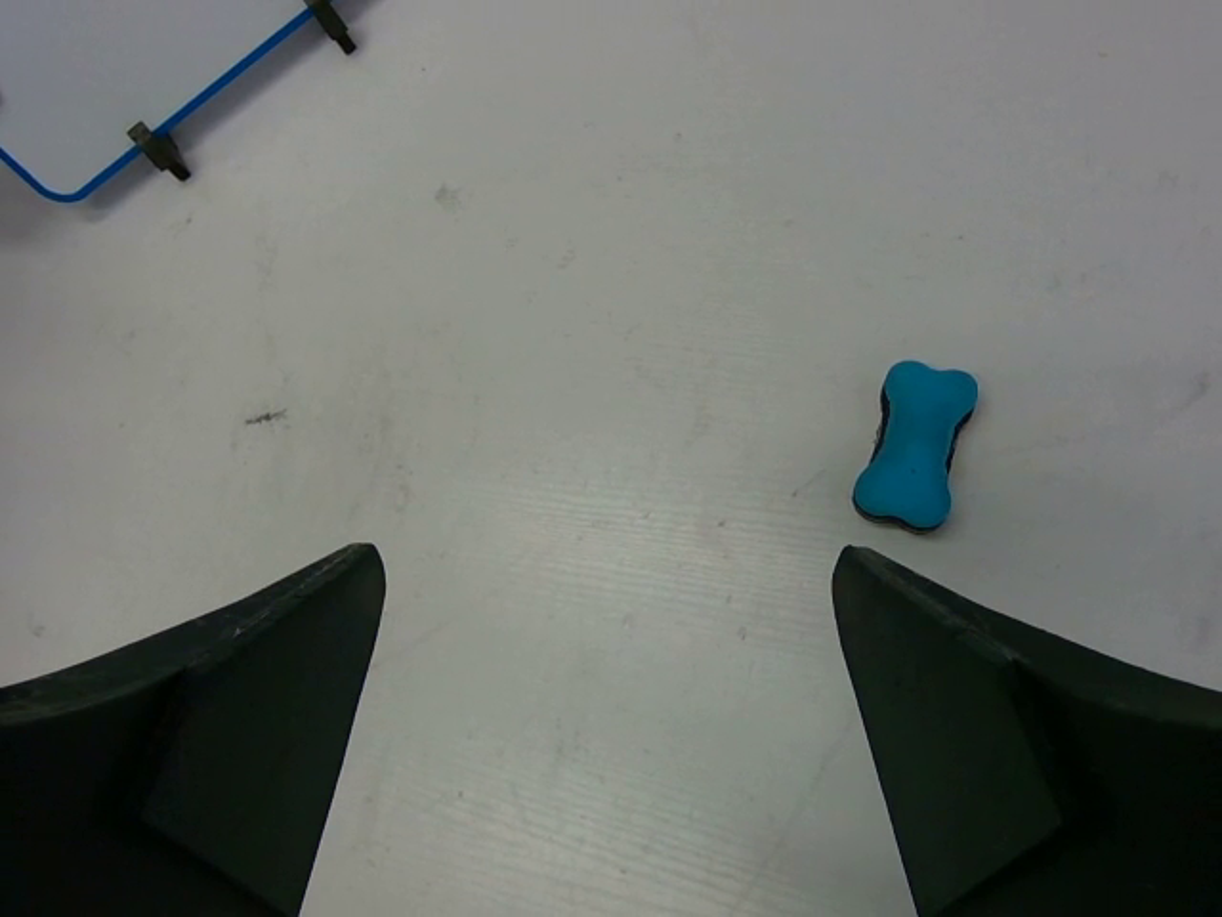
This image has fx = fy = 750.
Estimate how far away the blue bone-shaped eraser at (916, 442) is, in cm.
32.8
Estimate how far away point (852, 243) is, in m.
0.369
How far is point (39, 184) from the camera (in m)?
0.496
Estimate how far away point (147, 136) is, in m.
0.490
